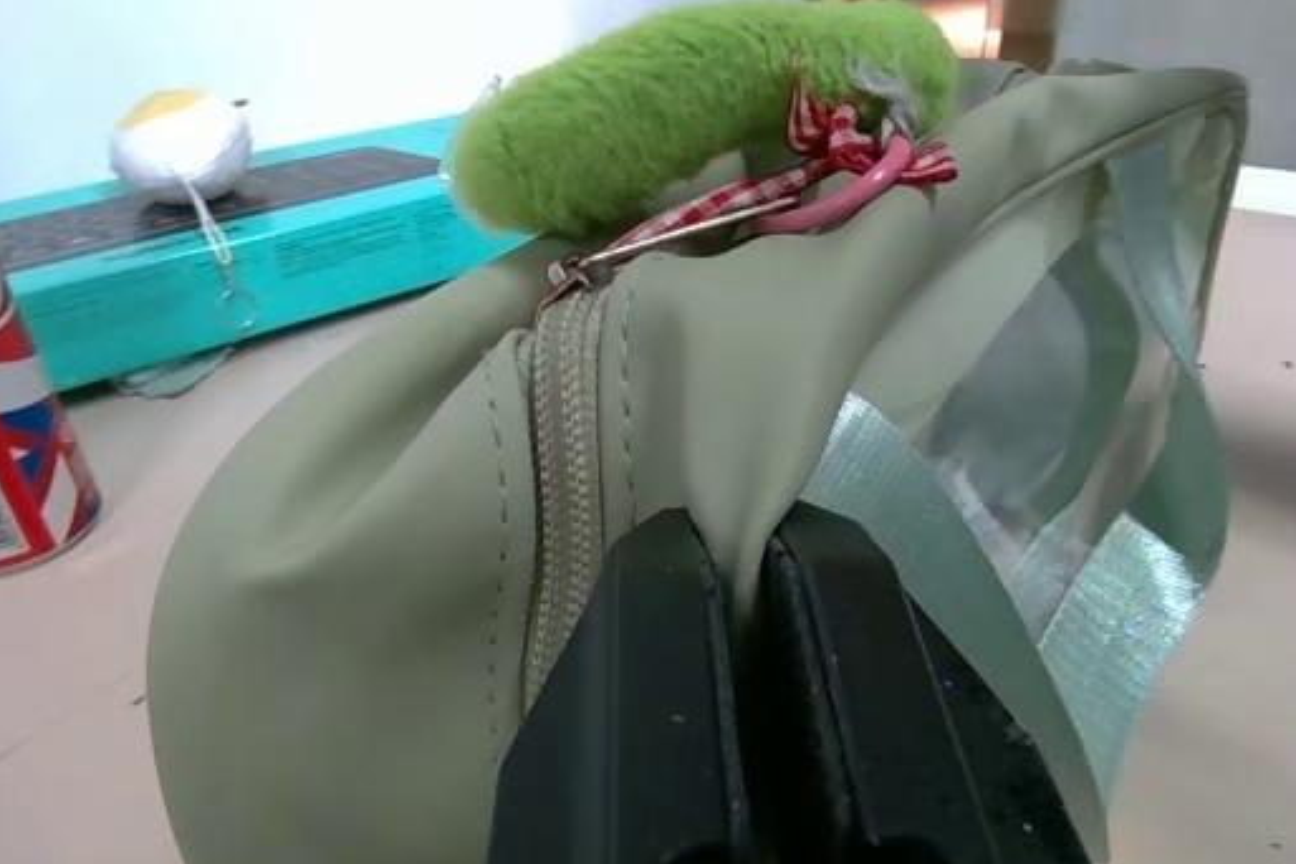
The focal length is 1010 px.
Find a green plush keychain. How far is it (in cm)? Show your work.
Pixel: (592, 135)
Endpoints: (452, 180), (936, 26)
Apparent size = sqrt((936 - 452)**2 + (180 - 26)**2) = 508 px
Physical size ~ 7.1 cm
Distance from the camera = focal length * physical size / apparent size = 1010 * 7.1 / 508 = 14.1 cm
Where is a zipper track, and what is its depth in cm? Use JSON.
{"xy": [564, 362], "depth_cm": 11.0}
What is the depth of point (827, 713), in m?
0.065
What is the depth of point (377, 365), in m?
0.123
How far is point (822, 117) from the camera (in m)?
0.132
